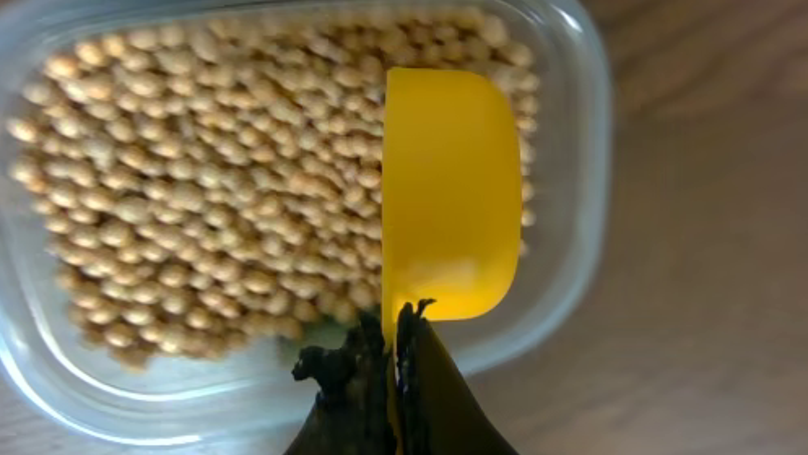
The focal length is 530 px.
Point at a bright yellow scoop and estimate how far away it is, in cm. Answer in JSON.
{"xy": [451, 184], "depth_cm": 11.2}
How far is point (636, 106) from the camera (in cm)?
23.2
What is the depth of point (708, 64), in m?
0.24
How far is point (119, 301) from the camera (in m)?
0.14
